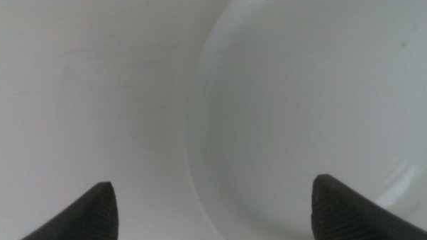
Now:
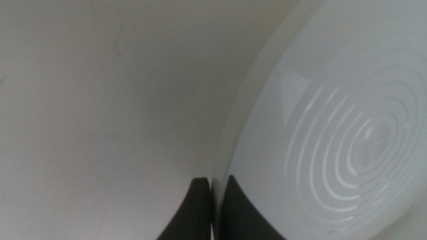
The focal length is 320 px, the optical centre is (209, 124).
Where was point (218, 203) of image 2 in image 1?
on the gripper
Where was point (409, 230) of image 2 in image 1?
out of view
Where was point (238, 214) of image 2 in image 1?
on the gripper
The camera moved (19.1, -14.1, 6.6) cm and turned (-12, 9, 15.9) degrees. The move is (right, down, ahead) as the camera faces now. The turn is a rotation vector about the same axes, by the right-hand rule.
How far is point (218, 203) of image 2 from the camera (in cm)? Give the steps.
In image 1: it moves with the camera, so can't triangulate
Depth: about 10.6 cm
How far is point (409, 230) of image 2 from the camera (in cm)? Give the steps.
In image 1: out of view, so can't triangulate
Depth: about 21.4 cm
